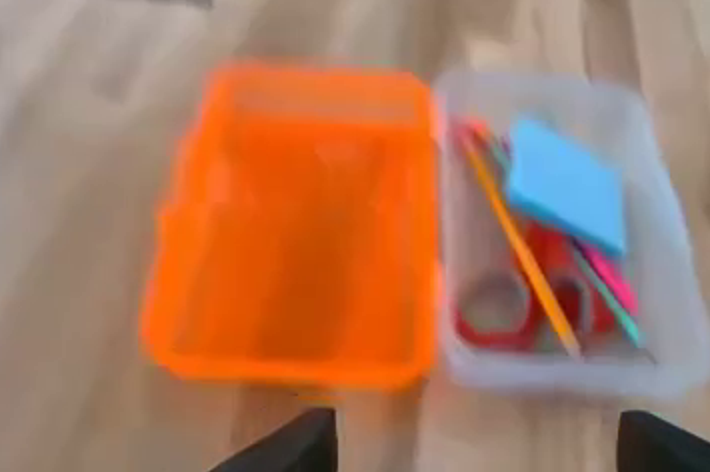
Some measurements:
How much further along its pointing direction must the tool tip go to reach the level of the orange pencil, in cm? ~22.0 centimetres
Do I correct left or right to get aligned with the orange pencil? right
